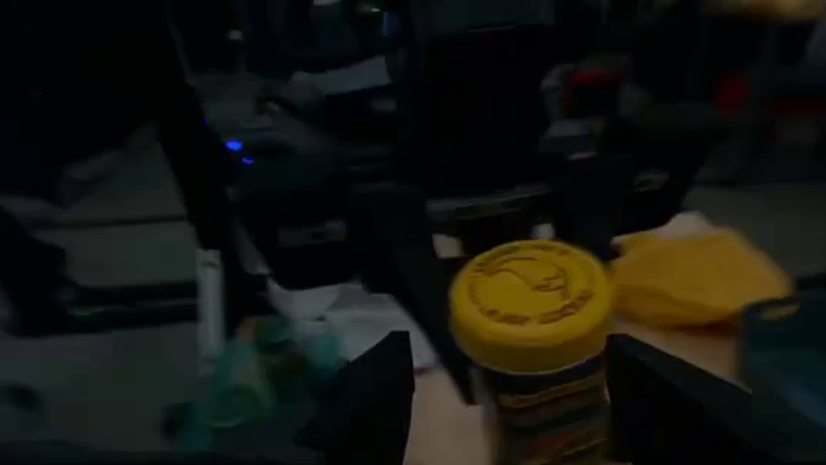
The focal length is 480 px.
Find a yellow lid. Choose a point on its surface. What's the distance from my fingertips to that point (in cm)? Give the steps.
Where the fingertips would meet: pixel (519, 353), depth ≈ 10.9 cm
Yellow lid: pixel (532, 305), depth ≈ 13.0 cm
Ahead = object depth − fingertip depth = 13.0 − 10.9 = 2.1 cm
Right of the fingertips ≈ 0.6 cm
Down from the fingertips ≈ -0.9 cm
Total distance = √(ahead² + right² + down²) = √(2.1² + 0.6² + (-0.9)²) = 2.4 cm
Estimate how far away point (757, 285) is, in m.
0.630
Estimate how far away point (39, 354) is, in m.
1.764
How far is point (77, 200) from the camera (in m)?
2.707
